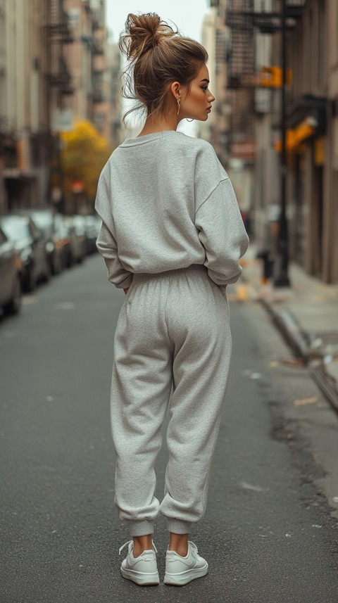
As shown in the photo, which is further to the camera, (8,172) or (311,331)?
(8,172)

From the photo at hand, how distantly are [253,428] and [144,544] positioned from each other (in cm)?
317

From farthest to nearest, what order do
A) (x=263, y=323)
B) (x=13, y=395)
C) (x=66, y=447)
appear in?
(x=263, y=323)
(x=13, y=395)
(x=66, y=447)

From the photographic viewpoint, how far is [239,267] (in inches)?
136

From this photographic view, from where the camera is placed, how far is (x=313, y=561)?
156 inches

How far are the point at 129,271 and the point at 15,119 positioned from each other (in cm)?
4431

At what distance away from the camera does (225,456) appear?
5887mm

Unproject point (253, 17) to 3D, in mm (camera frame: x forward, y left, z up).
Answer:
(25938, -2242, 7497)

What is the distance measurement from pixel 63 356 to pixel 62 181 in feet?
135

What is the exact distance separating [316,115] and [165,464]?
49.2ft

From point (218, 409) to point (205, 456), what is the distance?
0.18 m

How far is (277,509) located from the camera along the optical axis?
15.6 feet

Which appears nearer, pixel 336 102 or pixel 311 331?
pixel 311 331

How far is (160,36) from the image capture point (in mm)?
3406

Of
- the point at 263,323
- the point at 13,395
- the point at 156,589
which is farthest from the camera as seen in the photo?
the point at 263,323

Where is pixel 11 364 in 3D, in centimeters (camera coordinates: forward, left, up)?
(975, 156, -62)

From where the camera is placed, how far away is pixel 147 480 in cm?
356

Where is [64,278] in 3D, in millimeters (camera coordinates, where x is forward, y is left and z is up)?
(24156, 2573, 554)

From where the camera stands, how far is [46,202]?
187 ft

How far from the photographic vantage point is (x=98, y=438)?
20.8ft

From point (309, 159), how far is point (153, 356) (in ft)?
64.7

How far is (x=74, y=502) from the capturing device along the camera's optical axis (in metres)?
4.86

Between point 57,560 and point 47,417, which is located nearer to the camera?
point 57,560
